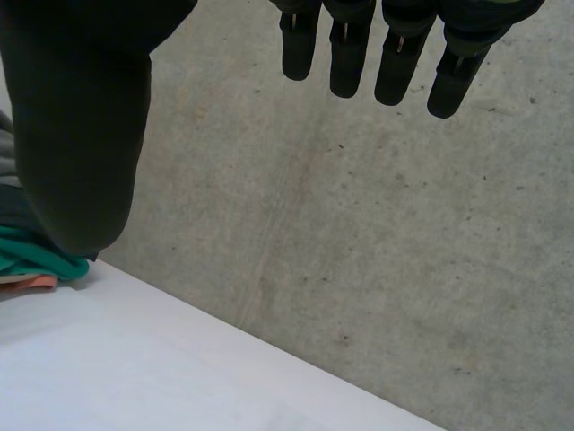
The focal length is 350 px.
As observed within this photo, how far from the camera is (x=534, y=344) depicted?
23.29 inches

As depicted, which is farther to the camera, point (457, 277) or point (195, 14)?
point (195, 14)

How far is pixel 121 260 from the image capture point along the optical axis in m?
0.84

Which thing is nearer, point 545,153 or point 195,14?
point 545,153

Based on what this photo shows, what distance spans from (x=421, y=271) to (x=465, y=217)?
125mm

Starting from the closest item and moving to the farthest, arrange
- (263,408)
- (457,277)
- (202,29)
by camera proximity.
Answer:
(263,408)
(457,277)
(202,29)

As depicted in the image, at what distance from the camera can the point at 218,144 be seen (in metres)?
0.78

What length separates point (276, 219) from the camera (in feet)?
2.41

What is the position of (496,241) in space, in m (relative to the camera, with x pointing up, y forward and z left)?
(-0.050, 0.614, -0.372)

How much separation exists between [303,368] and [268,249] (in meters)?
0.24

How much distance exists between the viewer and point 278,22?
749 mm

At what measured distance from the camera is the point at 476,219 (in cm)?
62.4

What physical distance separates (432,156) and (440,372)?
1.284ft

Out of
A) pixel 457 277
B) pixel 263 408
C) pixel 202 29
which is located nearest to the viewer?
pixel 263 408

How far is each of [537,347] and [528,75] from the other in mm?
465

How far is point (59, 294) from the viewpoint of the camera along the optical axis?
0.62 m

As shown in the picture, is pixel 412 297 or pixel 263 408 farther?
pixel 412 297

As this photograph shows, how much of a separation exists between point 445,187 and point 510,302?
22.6cm

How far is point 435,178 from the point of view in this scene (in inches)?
25.47

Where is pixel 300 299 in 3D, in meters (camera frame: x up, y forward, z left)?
(-0.175, 0.714, -0.033)

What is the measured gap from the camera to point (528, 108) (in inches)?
23.88

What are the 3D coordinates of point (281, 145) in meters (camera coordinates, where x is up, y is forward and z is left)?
(0.141, 0.737, 0.006)

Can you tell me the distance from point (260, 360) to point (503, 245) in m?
0.48
